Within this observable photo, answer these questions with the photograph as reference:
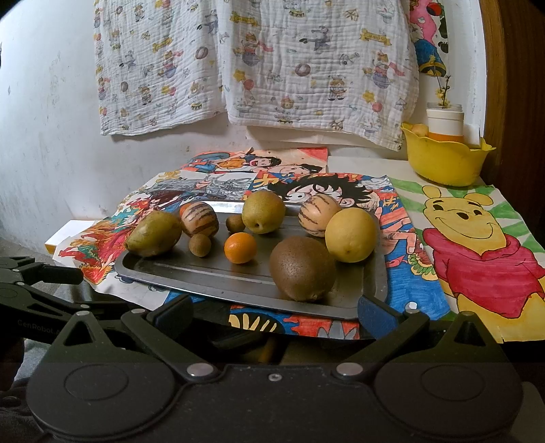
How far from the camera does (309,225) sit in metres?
0.301

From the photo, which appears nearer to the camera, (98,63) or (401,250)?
(401,250)

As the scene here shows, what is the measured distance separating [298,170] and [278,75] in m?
0.241

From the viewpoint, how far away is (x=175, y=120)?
2.109 ft

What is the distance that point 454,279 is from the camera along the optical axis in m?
0.223

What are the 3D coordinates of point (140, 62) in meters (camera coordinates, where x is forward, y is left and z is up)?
(0.560, 0.411, 0.522)

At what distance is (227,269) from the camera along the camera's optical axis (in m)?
0.279

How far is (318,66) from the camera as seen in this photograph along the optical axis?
1.618 feet

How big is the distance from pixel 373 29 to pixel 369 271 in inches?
20.96

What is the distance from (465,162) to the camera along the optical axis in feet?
1.186

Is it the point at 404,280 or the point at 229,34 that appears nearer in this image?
the point at 404,280

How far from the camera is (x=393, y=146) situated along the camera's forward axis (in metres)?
0.541

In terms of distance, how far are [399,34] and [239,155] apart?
51.6 cm

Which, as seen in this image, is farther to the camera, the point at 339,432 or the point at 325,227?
the point at 325,227

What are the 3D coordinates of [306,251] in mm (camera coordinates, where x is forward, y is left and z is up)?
(214, -26, -14)

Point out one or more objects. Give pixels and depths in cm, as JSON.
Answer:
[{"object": "dark metal tray", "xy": [211, 275], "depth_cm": 27.2}]

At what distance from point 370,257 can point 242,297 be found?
13.7 centimetres

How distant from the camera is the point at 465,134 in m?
0.401
